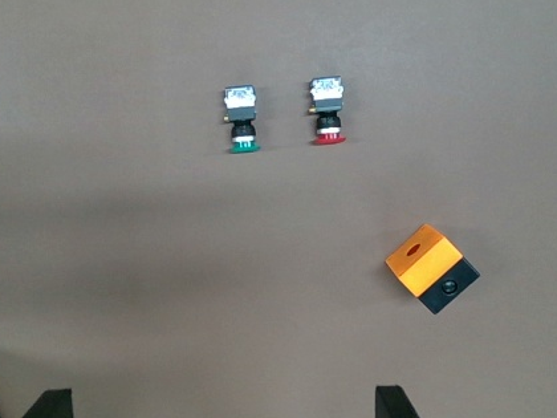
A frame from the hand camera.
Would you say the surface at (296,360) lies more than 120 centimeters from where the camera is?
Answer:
Nope.
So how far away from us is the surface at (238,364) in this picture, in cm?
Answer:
The camera is 69.8 centimeters from the surface at (238,364).
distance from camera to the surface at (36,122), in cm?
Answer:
63.0 centimeters or so.
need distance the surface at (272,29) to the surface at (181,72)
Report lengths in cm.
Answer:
I get 12.2 centimeters.
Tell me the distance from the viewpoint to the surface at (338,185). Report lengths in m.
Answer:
The surface at (338,185) sits about 0.653 meters away.
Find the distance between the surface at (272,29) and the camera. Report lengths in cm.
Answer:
61.6 centimeters, roughly.
